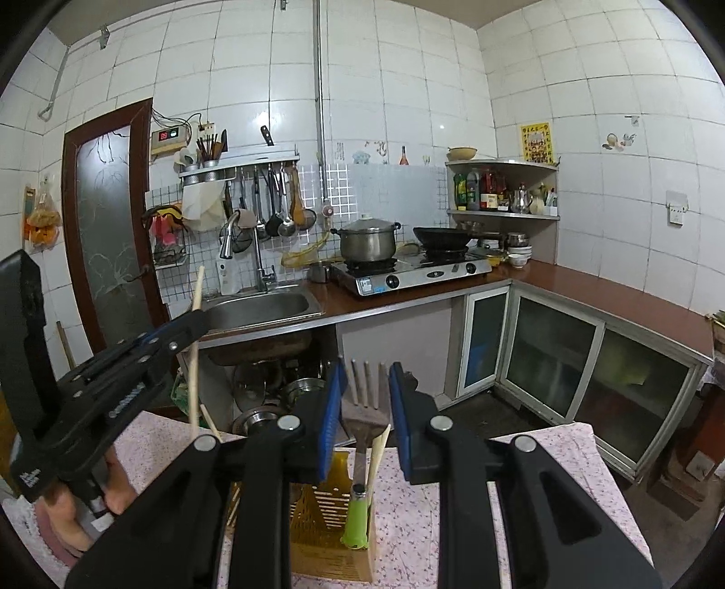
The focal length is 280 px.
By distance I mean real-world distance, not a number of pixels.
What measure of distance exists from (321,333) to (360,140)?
105.4 cm

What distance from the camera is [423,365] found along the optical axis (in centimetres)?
127.9

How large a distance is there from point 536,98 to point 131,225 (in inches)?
100.18

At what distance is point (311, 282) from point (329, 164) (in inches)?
24.64

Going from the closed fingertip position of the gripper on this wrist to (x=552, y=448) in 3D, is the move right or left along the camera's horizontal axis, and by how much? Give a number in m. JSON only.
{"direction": "right", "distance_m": 0.315}

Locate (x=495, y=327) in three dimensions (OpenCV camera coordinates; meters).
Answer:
(0.679, 0.155, 1.316)

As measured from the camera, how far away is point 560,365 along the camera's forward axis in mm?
1058

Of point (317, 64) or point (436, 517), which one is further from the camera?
point (317, 64)

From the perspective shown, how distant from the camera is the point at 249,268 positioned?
1.33 meters

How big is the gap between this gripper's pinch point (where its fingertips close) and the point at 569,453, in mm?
446

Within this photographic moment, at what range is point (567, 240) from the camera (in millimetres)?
1379

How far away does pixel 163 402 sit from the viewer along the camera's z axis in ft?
4.10

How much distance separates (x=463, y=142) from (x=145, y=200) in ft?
6.42

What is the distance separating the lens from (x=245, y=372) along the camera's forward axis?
1.39m

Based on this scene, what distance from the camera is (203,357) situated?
3.158ft

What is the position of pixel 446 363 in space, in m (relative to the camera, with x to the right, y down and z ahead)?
(0.418, 0.330, 1.338)

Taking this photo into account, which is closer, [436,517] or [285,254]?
[436,517]

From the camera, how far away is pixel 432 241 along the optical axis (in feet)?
4.33

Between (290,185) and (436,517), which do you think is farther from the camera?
(290,185)

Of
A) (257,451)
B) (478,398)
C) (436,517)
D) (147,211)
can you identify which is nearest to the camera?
(257,451)

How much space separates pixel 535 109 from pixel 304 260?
1.80 meters

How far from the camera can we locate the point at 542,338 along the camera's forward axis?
45.53 inches

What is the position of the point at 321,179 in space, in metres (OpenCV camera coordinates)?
(-0.217, -0.609, 1.339)

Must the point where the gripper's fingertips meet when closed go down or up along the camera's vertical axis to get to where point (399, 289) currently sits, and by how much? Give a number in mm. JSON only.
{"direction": "up", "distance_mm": 68}

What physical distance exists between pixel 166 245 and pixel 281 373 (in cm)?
79.6

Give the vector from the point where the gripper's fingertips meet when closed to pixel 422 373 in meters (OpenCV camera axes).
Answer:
(0.283, 0.330, 1.163)

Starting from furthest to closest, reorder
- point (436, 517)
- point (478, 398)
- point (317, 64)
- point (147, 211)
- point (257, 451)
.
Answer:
point (478, 398), point (317, 64), point (147, 211), point (436, 517), point (257, 451)
